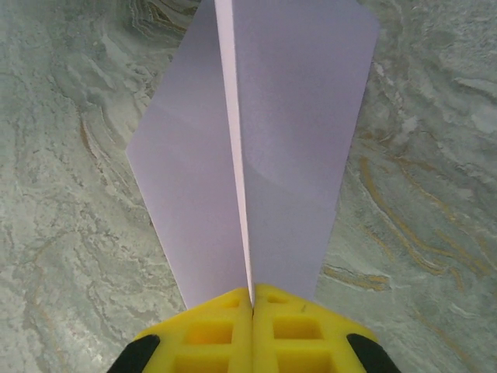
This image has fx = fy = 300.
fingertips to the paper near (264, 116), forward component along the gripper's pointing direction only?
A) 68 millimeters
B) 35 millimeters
A) 68 millimeters
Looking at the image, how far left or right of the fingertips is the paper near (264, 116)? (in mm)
right 6 millimeters
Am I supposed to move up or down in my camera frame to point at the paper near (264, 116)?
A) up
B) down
A) up
